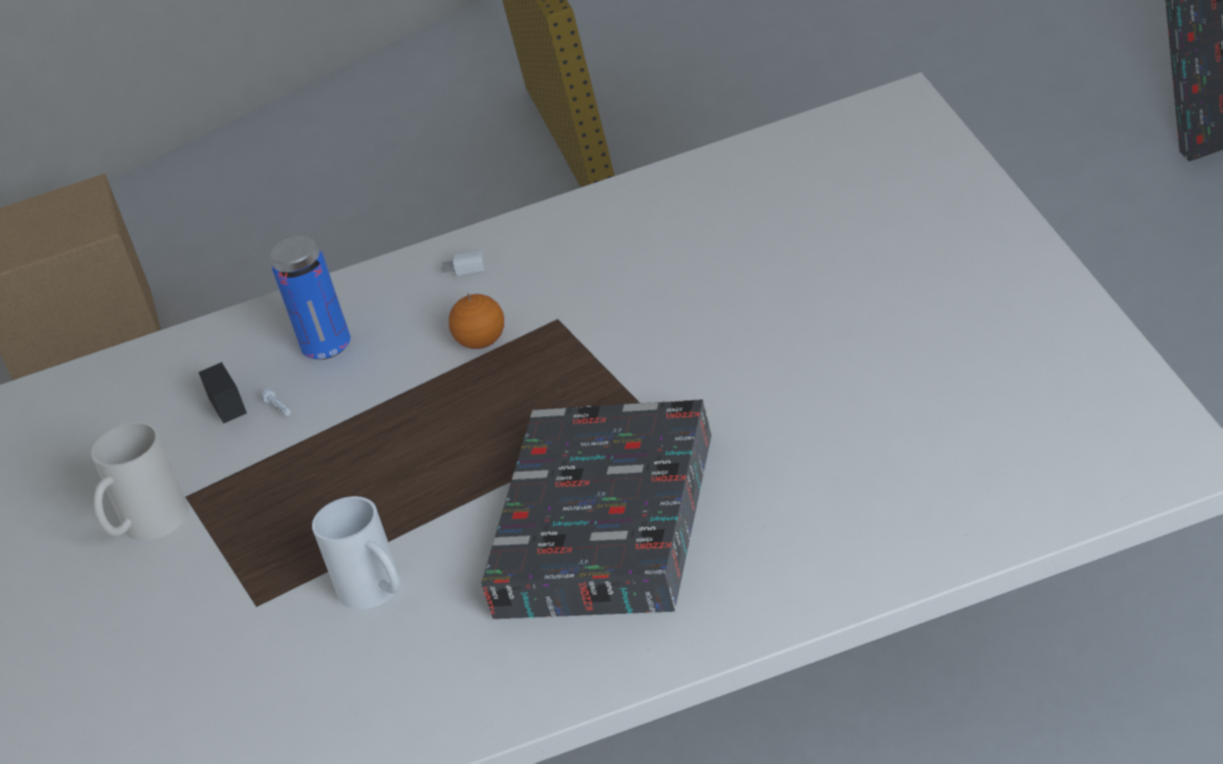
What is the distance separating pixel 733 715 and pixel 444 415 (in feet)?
3.101

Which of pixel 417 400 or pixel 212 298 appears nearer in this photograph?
pixel 417 400

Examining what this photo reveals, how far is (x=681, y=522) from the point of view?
8.705 ft

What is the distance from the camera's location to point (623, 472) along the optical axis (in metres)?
2.713

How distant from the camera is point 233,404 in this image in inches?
119.07

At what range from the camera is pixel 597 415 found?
280.1 cm

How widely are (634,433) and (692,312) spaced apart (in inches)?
11.46

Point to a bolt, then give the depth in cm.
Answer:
(271, 398), 303.3 cm

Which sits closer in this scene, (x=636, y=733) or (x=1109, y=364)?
(x=1109, y=364)

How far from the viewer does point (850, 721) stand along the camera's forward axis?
3639 millimetres

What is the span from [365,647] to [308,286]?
54.4 cm

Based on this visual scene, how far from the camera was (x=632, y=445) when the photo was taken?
274.6 cm

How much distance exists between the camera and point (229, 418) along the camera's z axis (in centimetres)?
303.2

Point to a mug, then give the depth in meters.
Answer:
(356,553), 2.663 meters

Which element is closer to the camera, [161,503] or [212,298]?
[161,503]

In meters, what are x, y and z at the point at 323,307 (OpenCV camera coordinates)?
(-0.345, -0.089, 3.049)

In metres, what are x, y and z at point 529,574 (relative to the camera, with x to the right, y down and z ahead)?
(-0.084, 0.198, 2.613)

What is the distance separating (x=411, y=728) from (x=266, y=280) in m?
2.454

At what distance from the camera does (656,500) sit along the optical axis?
104.87 inches
